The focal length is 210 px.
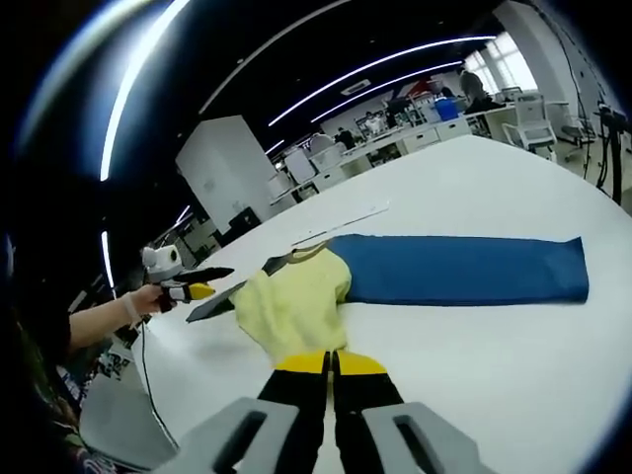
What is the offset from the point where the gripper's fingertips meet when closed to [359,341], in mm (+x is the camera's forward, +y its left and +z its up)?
(76, -22, -37)

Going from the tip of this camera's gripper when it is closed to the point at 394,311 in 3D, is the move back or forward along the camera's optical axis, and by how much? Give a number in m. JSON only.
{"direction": "forward", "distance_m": 0.085}

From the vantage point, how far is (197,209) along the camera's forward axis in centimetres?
318.5

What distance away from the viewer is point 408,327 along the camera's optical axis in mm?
185

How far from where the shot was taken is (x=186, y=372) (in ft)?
1.01

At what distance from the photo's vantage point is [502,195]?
0.825ft

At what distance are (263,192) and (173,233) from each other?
12.894 feet

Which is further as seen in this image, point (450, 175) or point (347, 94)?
point (347, 94)

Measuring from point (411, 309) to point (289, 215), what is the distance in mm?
930

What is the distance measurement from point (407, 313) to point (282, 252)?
45.2 centimetres

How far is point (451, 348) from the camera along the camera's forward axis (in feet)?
0.46

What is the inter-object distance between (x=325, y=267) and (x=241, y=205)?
2796mm

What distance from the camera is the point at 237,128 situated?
9.265 ft

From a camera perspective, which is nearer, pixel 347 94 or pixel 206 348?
pixel 206 348

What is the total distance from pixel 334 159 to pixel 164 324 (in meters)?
2.31

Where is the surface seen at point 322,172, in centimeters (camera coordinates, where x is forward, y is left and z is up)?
(233.8, 6.9, 96.0)

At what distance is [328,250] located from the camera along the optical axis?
421 mm

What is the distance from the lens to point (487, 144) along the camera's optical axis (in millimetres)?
478

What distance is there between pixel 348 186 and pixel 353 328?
2.559 ft

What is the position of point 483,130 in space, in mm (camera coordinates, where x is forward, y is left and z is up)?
(1607, -1812, 1434)

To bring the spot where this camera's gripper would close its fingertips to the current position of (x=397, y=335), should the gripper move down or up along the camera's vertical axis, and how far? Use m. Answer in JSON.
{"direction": "down", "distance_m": 0.025}

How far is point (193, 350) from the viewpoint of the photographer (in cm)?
37.5

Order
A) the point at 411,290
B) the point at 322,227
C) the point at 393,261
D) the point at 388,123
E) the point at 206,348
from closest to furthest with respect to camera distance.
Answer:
the point at 411,290
the point at 393,261
the point at 206,348
the point at 322,227
the point at 388,123

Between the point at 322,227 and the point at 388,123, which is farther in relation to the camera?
the point at 388,123

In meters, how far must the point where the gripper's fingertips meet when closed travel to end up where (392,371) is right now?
0.07

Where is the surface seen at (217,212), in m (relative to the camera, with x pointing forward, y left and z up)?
(2.944, 1.759, 0.646)

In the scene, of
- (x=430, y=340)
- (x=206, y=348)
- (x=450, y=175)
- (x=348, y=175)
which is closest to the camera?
(x=430, y=340)
